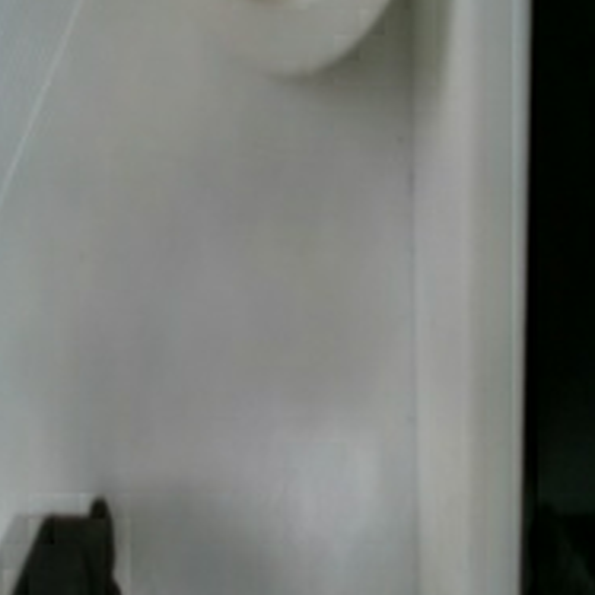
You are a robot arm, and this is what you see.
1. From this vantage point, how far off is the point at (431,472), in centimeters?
8.4 centimeters or so.
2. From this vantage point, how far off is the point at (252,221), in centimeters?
8.3 centimeters or so.
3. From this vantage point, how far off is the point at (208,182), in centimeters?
8.2 centimeters or so.
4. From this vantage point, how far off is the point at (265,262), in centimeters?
8.4 centimeters or so.
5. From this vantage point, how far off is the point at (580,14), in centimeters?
8.2 centimeters or so.
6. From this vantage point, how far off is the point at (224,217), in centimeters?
8.3 centimeters or so.
